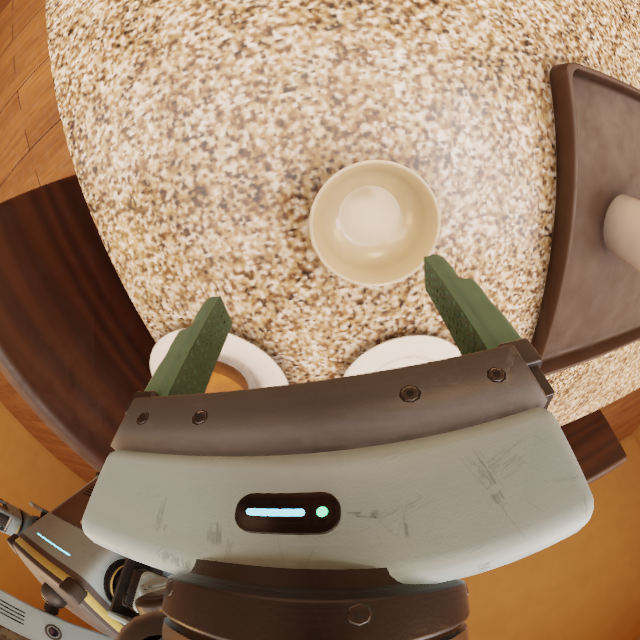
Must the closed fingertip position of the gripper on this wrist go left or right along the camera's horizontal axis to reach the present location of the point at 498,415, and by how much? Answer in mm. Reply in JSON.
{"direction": "right", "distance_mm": 34}

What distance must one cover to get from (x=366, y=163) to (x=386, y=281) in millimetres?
105

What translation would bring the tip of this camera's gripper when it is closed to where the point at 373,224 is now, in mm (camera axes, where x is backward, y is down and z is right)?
(-106, -74, 49)

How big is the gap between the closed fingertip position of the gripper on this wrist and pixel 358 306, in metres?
0.172

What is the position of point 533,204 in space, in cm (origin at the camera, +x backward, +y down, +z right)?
(-23.8, -12.7, 23.5)

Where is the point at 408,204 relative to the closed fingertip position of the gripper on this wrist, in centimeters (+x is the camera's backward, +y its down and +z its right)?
(-8.9, -9.0, 8.0)

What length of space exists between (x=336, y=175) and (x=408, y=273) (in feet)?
0.346

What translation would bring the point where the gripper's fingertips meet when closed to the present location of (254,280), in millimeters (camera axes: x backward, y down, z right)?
(-149, -27, -71)

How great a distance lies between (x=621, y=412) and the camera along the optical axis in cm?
202.3

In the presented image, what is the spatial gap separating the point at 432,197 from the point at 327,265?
105mm

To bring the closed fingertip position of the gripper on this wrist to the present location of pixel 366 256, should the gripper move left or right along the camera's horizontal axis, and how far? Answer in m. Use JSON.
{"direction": "right", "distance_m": 0.044}

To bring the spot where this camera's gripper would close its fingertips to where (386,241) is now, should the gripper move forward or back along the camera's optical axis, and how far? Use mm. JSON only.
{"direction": "forward", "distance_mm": 115}

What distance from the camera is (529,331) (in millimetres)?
337

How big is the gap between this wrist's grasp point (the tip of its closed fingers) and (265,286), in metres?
0.166

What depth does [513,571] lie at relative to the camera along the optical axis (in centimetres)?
203.3

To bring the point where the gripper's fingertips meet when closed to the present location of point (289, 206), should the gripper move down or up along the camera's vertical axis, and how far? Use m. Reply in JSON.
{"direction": "up", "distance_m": 0.091}

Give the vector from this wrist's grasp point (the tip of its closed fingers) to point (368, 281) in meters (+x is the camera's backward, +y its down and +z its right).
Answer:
(-0.101, -0.019, 0.042)

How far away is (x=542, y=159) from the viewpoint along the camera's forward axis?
0.208 m

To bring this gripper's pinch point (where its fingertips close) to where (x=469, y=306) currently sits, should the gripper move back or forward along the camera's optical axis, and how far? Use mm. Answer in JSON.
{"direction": "back", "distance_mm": 55}

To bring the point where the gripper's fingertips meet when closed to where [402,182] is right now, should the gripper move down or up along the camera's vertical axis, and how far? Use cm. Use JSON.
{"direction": "up", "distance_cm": 10.4}
